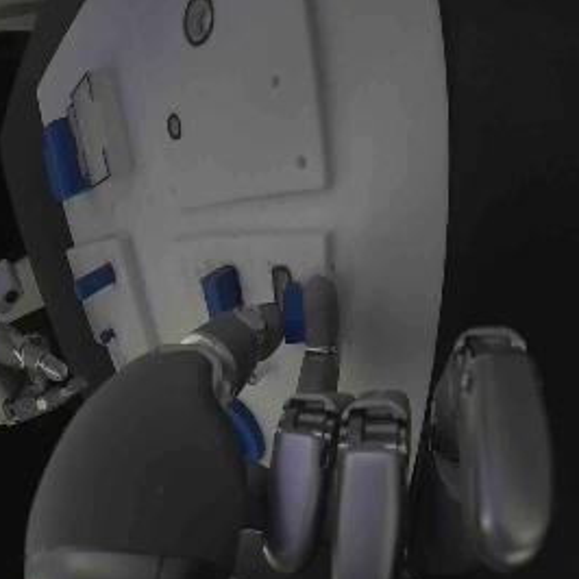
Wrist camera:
Does the spot at pixel [68, 286] appear closer to the camera than the task board located at [362, 62] in this picture? Answer yes or no.
Answer:
no
Does the spot at pixel [216, 207] appear closer to the camera than the spot at pixel [294, 260] in this picture? Answer yes or no.
Answer:
no
Does the spot at pixel [308, 173] appear closer to the camera than the spot at pixel [90, 227] in this picture? Answer yes or no.
Answer:
yes
Does the spot at pixel [212, 301] appear closer to the camera than the spot at pixel [442, 205] in this picture? Answer yes or no.
Answer:
no
How far are the spot at pixel [442, 205] and the task board located at [362, 62] from each other? Answer in meters. Reply in plain English.
Answer:
As the crow flies, the spot at pixel [442, 205] to the task board located at [362, 62] is 0.05 meters.
